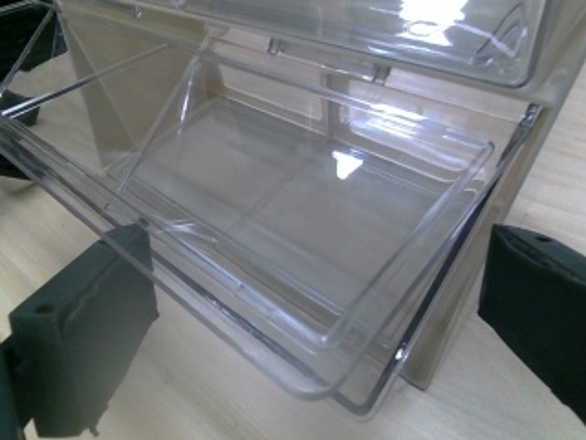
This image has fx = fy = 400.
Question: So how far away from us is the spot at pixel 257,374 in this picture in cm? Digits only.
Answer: 20.0

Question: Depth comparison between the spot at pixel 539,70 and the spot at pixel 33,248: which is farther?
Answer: spot at pixel 33,248

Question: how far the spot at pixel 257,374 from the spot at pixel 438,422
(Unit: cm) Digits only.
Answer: 8.6

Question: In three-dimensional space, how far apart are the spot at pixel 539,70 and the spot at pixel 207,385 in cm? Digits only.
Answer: 18.8

